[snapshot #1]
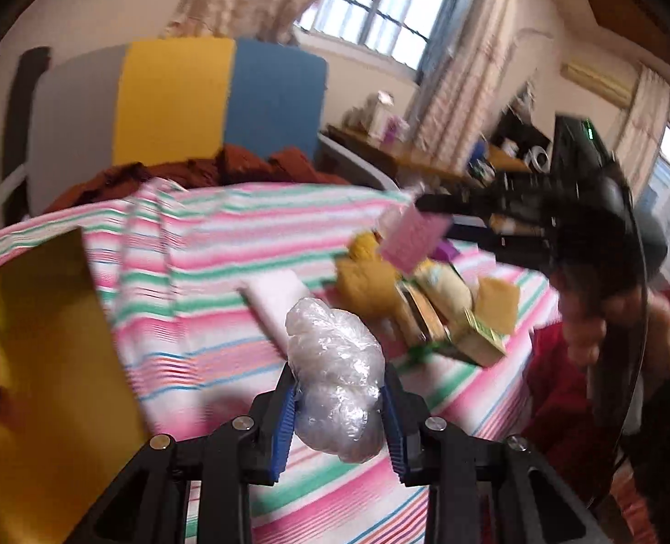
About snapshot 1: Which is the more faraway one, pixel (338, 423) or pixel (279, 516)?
pixel (279, 516)
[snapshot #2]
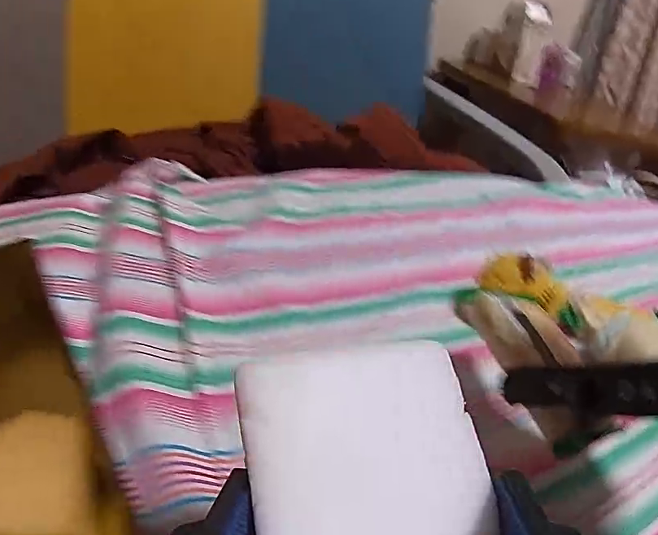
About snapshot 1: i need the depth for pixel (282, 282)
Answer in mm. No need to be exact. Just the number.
283
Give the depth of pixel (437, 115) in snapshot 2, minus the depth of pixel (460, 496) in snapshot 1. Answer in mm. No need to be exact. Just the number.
1025
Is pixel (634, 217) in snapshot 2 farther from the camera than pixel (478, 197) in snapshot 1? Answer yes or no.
Yes.
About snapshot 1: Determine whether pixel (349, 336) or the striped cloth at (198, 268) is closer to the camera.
pixel (349, 336)
